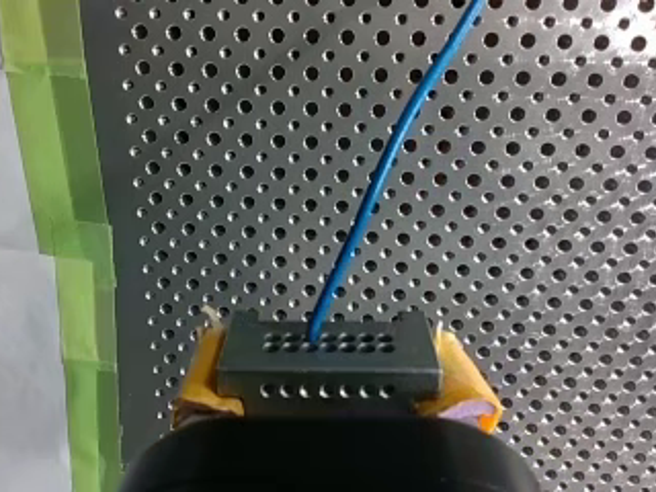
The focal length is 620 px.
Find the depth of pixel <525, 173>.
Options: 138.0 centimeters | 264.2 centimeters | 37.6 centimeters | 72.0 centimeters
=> 37.6 centimeters
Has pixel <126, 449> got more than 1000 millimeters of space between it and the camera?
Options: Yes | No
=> No
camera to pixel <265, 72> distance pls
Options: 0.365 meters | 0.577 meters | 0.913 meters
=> 0.365 meters
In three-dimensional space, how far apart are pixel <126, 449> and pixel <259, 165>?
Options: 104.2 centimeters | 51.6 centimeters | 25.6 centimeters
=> 25.6 centimeters
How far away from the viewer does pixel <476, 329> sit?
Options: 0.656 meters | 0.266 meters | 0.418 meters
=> 0.418 meters
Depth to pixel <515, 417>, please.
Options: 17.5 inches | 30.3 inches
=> 17.5 inches
